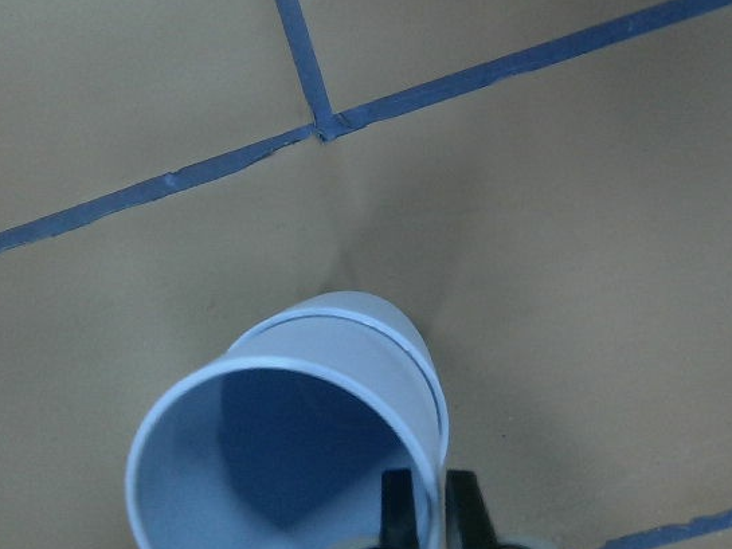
The estimated depth of the spot at pixel (38, 199) from the camera is 0.302 m.
The estimated depth of the spot at pixel (388, 58) from the camera is 0.281 m.
The estimated depth of the spot at pixel (67, 144) from the camera is 0.297 m.
The estimated depth of the spot at pixel (129, 109) from the camera is 0.293 m.
The estimated depth of the spot at pixel (687, 136) from the camera is 0.274 m.
The estimated depth of the spot at pixel (215, 67) from the camera is 0.287 m.
